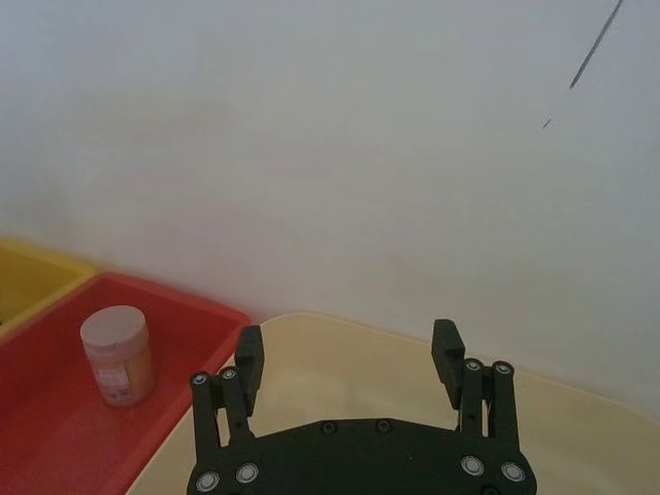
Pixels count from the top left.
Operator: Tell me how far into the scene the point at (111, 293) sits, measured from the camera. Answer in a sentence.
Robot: I'd say 419 mm.
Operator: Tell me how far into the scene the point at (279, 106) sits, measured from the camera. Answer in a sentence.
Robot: I'd say 310 mm.
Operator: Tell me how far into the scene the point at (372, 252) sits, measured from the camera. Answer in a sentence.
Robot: I'd say 347 mm.
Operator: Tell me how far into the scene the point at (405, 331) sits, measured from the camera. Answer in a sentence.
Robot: I'd say 374 mm.
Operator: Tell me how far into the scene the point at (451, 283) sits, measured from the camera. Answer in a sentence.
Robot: I'd say 338 mm.
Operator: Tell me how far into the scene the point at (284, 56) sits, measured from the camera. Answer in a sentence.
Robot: I'd say 291 mm.
